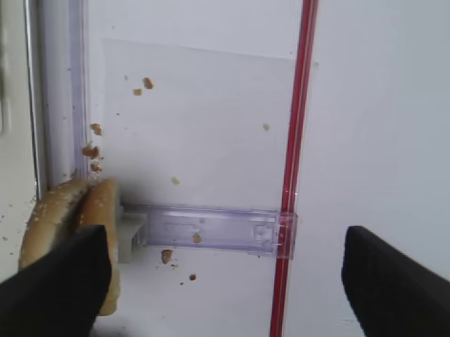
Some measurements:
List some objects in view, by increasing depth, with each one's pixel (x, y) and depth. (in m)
bread roll: [50, 222]; 0.190 m
bread roll: [101, 206]; 0.205 m
brown crumb: [148, 83]; 0.256 m
brown crumb: [96, 128]; 0.264 m
brown crumb: [88, 151]; 0.268 m
brown crumb: [95, 167]; 0.271 m
brown crumb: [166, 255]; 0.286 m

